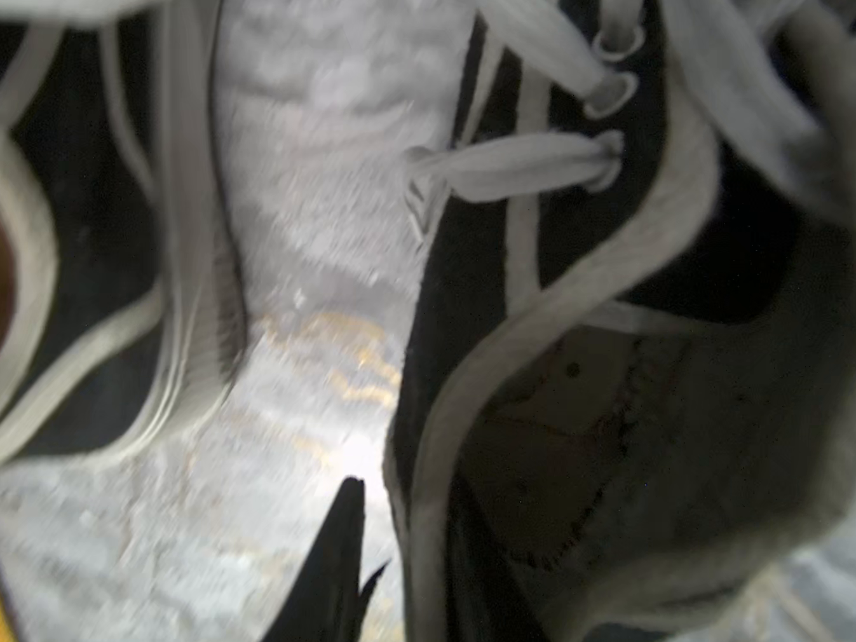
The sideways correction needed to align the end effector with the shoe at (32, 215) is 0.085 meters left.
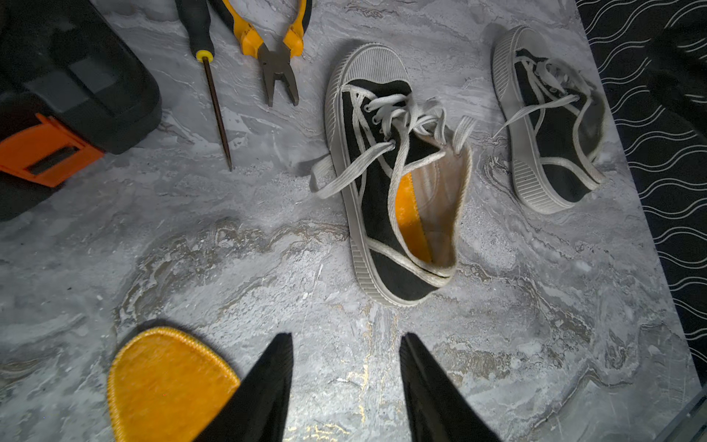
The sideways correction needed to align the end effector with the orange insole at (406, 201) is 0.056 meters right.
